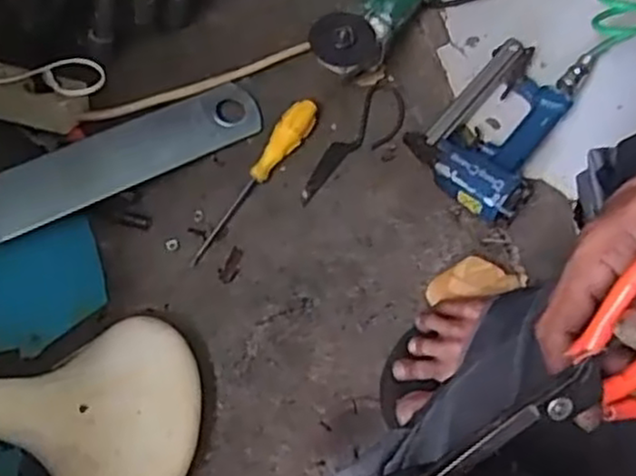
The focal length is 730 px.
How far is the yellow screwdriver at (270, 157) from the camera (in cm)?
77.7
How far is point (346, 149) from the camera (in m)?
0.810
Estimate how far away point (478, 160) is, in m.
0.783
